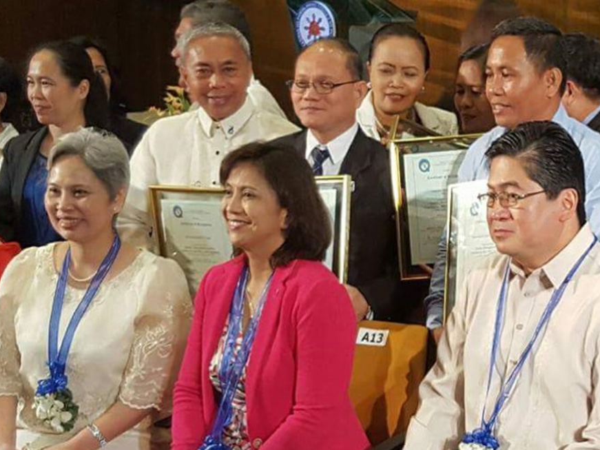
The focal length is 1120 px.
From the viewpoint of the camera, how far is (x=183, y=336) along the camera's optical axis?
3081 millimetres

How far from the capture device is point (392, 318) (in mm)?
3279

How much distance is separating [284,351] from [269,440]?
21cm

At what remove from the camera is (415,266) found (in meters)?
3.19

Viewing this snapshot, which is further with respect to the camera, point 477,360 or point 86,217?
point 86,217

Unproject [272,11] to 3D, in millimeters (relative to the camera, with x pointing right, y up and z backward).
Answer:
(-124, 965, -5048)

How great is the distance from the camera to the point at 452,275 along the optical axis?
2.95m

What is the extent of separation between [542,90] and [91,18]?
324 centimetres

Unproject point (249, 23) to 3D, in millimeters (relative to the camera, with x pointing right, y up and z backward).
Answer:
(-230, 912, -5053)

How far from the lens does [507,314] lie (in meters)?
2.51

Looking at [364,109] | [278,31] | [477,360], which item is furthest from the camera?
[278,31]

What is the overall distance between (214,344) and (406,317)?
0.78 metres

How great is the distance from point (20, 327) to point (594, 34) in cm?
196

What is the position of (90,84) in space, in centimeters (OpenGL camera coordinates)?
(-73, 49, -388)

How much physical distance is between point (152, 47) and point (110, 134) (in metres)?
2.32

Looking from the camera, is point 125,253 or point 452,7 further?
point 452,7

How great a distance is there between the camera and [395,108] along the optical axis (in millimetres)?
3566

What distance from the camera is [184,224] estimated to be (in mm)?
3307

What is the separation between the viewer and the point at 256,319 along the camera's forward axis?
8.90ft

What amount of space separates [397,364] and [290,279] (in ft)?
1.53

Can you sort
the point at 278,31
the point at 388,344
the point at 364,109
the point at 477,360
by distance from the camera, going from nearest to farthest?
1. the point at 477,360
2. the point at 388,344
3. the point at 364,109
4. the point at 278,31

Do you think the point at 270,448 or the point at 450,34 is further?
the point at 450,34

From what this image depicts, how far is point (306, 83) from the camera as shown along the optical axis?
321 centimetres
